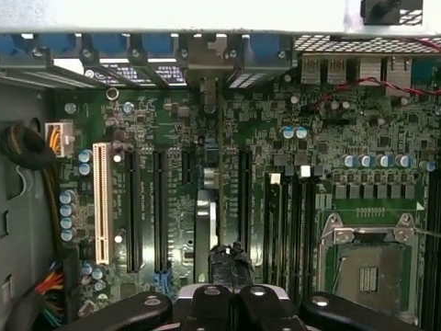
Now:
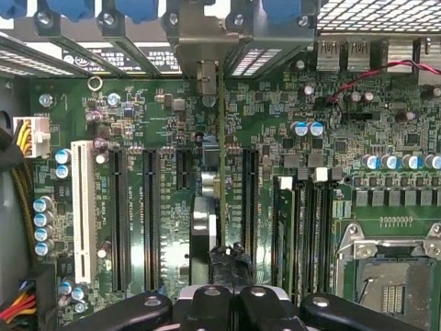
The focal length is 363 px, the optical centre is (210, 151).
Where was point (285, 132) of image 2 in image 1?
[275, 135]
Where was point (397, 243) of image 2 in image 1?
[371, 230]
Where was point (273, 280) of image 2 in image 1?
[264, 262]
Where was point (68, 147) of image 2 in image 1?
[89, 148]
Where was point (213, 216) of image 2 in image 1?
[213, 204]
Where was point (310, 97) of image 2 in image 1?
[296, 106]
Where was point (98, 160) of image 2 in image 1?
[115, 159]
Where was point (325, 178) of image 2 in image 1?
[309, 175]
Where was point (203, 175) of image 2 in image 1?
[205, 170]
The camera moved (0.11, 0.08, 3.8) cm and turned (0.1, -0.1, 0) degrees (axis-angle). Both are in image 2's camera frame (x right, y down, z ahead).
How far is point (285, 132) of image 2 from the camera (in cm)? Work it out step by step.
Match in image 1: (275, 135)
Lens distortion: small
Without the rotation = (275, 135) rotated by (-0.1, 0.1, 0) degrees = (276, 136)
Disparity in x = 276 - 285 = -9 px, too small to triangulate
Depth ≈ 22.6 cm
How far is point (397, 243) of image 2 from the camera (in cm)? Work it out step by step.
Match in image 1: (371, 230)
Lens distortion: small
Without the rotation = (371, 230) rotated by (-0.1, 0.1, 0) degrees = (372, 231)
Disparity in x = 372 - 397 = -25 px
Pixels from centre = 372 - 210 = 162 px
Depth = (focal length * move right - pixels from centre * move ahead) / disparity = (363 * 0.11 - 162 * 3.8) / (-25) = (39.93 - 615.6) / (-25) = -575.67 / (-25) = 23.0 cm
